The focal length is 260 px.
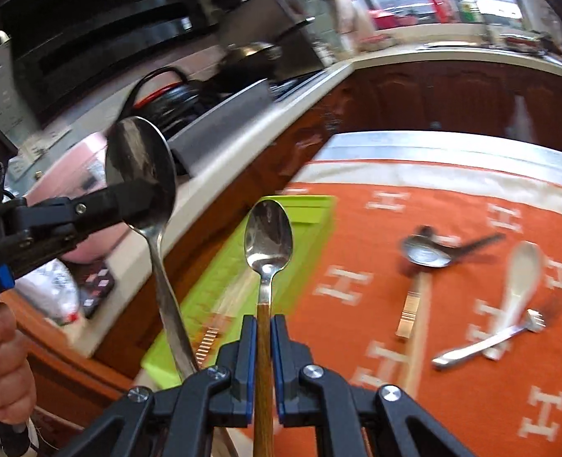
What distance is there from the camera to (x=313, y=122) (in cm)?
72.2

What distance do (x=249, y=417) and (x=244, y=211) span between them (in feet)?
1.618

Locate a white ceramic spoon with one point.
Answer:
[523, 277]

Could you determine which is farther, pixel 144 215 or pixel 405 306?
pixel 405 306

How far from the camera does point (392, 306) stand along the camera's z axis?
0.751 feet

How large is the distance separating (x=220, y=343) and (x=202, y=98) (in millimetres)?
625

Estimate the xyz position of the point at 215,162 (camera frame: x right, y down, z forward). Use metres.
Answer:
(-0.126, -0.132, 0.480)

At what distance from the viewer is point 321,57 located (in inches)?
36.11

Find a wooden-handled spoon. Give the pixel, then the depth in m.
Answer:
(268, 240), 0.147 m

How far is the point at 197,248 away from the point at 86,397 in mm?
328

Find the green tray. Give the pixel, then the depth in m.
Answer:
[303,215], 0.369 m

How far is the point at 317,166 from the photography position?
1.626 ft

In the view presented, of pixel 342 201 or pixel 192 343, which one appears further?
pixel 342 201

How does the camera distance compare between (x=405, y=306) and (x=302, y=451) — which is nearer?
(x=302, y=451)

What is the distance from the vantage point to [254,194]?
1.821ft

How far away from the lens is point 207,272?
31.1 centimetres

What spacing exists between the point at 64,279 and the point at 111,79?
807 millimetres

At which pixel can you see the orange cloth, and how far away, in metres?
(448,385), 0.147 metres

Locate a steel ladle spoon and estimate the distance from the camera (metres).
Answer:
(428,252), 0.239 metres

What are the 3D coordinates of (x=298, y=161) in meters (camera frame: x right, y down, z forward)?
(0.050, -0.184, 0.681)

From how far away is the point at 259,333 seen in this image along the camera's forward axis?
11.1cm

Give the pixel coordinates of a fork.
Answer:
[486,343]

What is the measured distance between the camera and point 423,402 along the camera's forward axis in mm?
147
